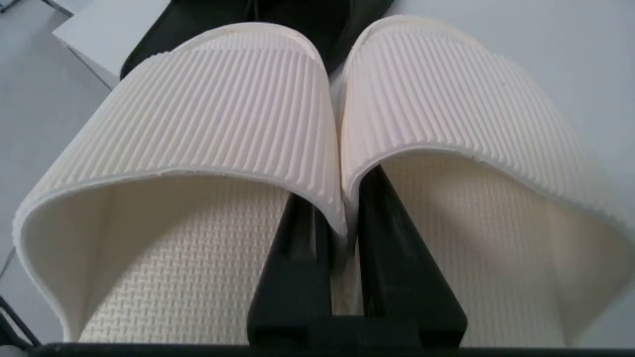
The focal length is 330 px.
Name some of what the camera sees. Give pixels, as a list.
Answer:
- white slippers [228,129]

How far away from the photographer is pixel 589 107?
0.304 meters

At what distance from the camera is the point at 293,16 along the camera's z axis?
0.366 metres

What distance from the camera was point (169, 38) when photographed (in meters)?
0.317

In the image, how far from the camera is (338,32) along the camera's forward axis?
348 mm

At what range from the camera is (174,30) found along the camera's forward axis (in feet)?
1.047

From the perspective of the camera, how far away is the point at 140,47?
1.043ft

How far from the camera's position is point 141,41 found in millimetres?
320
